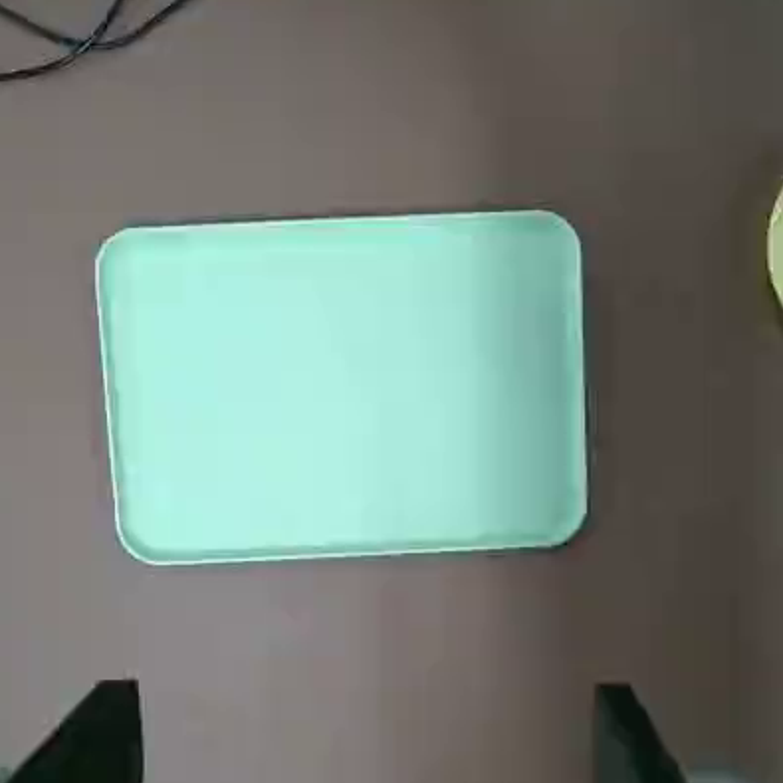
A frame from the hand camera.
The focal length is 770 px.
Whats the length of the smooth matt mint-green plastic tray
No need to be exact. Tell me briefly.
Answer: The maximum extent of the smooth matt mint-green plastic tray is roughly 38 centimetres.
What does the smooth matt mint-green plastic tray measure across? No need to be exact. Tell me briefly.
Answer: To fit around the smooth matt mint-green plastic tray, the fingers should spread 27 centimetres.
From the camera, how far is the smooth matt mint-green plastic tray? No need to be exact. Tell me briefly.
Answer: The smooth matt mint-green plastic tray is at a depth of 62 centimetres.
